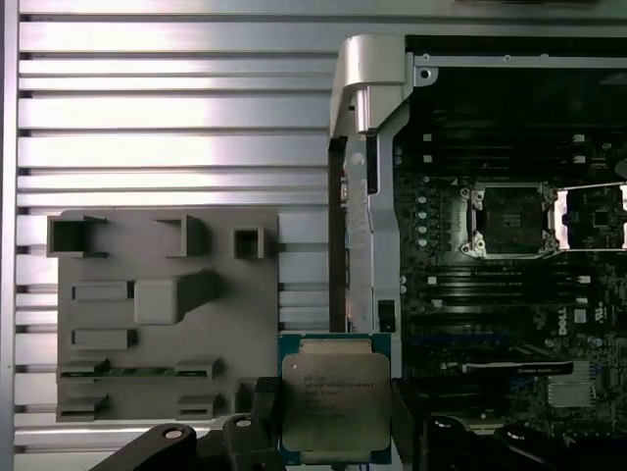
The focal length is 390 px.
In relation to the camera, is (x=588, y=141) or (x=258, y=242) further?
(x=588, y=141)

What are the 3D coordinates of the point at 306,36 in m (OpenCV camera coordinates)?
(-0.006, -0.211, 0.404)

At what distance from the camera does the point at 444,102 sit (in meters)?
0.312

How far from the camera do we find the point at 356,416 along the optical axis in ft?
0.491

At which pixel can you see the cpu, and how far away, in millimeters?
(334, 397), 150 millimeters

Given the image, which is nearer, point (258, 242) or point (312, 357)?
point (312, 357)

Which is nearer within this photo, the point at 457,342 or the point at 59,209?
the point at 457,342

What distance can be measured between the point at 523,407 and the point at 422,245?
0.618ft

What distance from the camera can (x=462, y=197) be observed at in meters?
0.380

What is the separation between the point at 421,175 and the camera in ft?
1.246

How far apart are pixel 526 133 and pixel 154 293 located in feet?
1.206

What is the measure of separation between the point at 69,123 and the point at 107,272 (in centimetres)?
16.0

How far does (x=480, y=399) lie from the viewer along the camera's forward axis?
374mm

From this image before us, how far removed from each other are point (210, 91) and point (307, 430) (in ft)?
1.163

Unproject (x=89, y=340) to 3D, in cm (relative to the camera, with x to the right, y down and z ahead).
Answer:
(-21.4, 9.8, 37.2)

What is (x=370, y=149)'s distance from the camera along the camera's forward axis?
0.245 m

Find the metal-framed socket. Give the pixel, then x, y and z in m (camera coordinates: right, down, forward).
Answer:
(509, 220), at (0.195, -0.019, 0.379)

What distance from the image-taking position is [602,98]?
313mm

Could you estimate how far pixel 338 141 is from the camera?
13.96 inches
